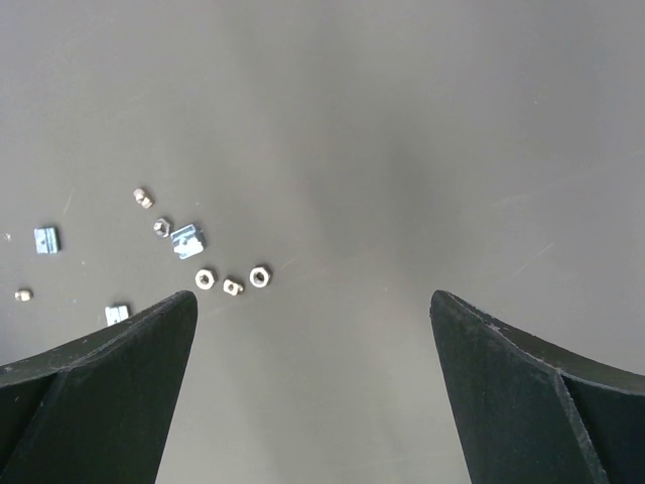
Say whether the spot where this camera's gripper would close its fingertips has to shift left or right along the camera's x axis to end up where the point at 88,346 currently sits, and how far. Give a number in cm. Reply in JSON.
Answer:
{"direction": "left", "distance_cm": 5.0}

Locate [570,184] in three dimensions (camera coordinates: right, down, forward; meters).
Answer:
(0.134, -0.033, 0.210)

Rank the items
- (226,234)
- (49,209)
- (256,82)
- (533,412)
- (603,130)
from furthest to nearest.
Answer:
(49,209), (226,234), (256,82), (603,130), (533,412)

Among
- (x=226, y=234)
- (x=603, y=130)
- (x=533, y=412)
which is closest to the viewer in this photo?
(x=533, y=412)

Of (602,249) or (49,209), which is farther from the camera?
(49,209)

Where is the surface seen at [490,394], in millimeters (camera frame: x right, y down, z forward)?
(42, 38, 99)

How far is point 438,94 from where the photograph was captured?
221mm

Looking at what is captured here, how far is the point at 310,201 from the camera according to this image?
251 millimetres

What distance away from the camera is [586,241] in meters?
0.213

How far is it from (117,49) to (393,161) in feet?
0.679

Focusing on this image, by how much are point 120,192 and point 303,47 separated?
167 millimetres

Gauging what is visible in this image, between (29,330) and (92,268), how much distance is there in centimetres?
9.4

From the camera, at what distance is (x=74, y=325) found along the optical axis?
0.321 meters

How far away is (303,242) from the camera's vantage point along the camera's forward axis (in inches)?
10.08

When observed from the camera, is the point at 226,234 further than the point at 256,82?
Yes

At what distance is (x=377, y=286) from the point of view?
24.8 cm

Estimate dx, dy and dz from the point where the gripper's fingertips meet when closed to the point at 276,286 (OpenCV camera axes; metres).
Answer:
(-0.027, 0.008, 0.117)

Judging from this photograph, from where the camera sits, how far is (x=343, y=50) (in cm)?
23.1

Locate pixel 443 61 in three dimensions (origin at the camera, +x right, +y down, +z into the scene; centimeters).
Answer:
(6.7, -10.2, 21.7)

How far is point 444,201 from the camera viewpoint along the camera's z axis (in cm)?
22.9

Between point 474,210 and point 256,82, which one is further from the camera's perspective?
point 256,82

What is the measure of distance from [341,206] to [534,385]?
178 mm

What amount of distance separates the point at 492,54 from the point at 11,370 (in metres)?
0.239

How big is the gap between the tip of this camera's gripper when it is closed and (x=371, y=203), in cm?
10.8

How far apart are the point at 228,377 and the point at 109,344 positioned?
0.693ft

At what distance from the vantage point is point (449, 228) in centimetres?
23.1

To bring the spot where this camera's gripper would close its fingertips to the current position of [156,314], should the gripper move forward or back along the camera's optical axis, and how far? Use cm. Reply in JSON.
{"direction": "back", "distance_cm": 3.6}
